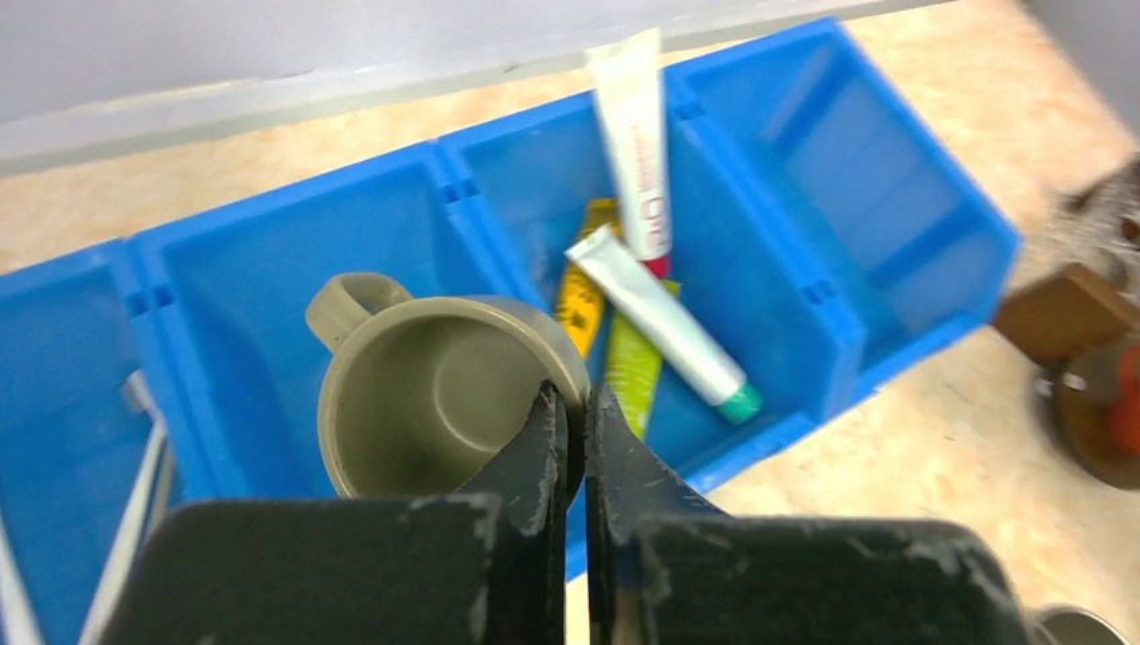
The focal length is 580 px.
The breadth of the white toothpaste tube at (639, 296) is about 3.1 centimetres.
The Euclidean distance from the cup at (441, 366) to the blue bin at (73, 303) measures 22.7 centimetres.
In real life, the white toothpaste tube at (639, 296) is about 15.9 centimetres long.
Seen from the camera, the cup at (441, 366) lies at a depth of 16.7 centimetres.
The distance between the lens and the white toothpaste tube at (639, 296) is 37.8 centimetres.
